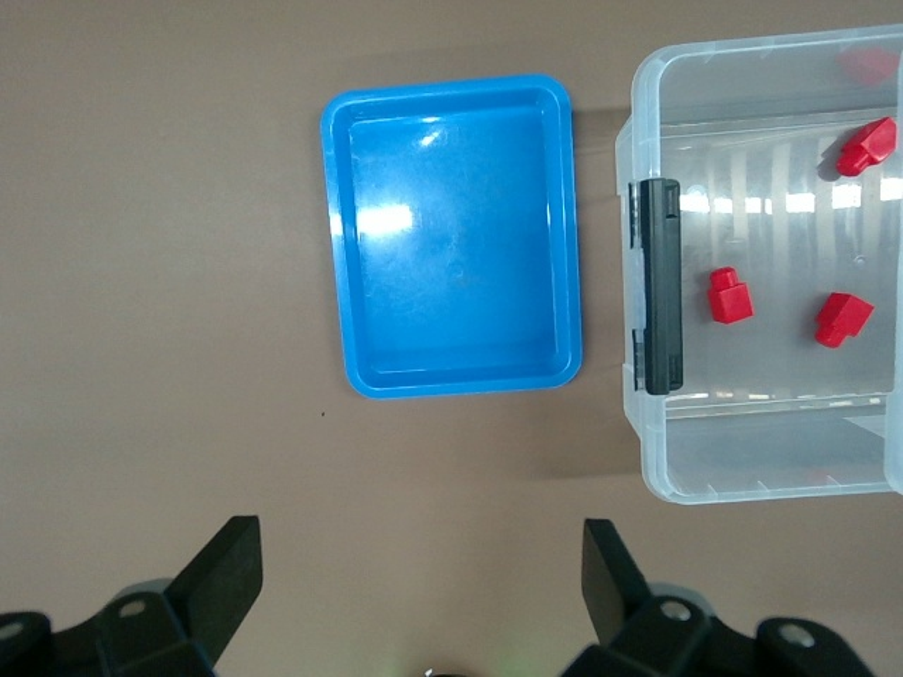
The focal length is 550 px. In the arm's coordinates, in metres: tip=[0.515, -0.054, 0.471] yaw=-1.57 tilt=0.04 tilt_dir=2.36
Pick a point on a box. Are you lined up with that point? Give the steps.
Box: pixel (641, 423)
Going straight down, the gripper lands at: (458, 351)
Gap right in the image ≈ 0.167 m
Gap up in the image ≈ -0.050 m
Image right, in the arm's axes = (cos(yaw), sin(yaw)) = (cos(-1.57), sin(-1.57)) = (0.001, -1.000)
Image up, in the arm's axes = (-sin(yaw), cos(yaw)) = (1.000, 0.001)
Move = gap right * image right + gap up * image up = 0.167 * (0.001, -1.000) + (-0.050) * (1.000, 0.001) = (-0.050, -0.167) m
New position = tip + move = (0.515, -0.054) + (-0.050, -0.167) = (0.465, -0.221) m
Length of the move = sqrt((-0.050)^2 + (-0.167)^2) = 0.174 m
Lined up (within 0.02 m)? 0.174 >= 0.02, so no
